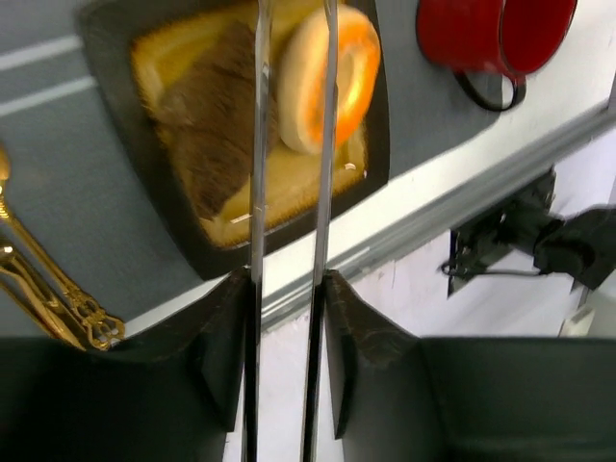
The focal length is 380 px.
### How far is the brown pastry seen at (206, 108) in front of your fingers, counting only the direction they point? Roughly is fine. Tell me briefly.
It's 11 cm.

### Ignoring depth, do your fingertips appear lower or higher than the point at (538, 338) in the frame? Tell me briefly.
The fingertips are higher in the frame.

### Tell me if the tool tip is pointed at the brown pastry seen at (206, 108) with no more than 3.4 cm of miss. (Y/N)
N.

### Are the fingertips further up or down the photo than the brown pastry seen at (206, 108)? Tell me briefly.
In the photo, the fingertips appear further down.

